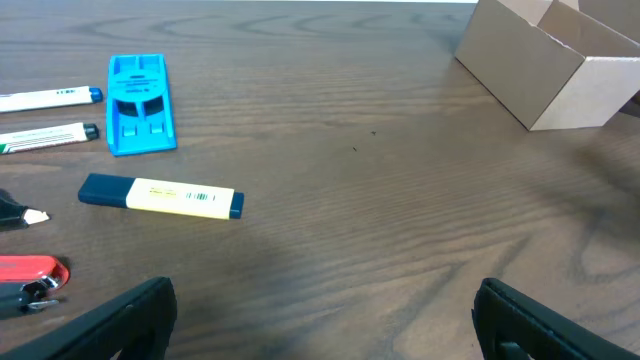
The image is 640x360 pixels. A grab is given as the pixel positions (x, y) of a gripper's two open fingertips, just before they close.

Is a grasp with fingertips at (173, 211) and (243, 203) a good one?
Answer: No

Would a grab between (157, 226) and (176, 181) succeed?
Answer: Yes

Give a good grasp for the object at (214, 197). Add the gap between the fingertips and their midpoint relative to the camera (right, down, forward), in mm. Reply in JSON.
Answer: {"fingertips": [[135, 234], [180, 175]], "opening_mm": 61, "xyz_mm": [-126, 17, 250]}

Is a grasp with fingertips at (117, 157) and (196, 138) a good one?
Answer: No

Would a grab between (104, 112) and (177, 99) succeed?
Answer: Yes

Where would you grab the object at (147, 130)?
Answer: [[101, 107], [182, 100]]

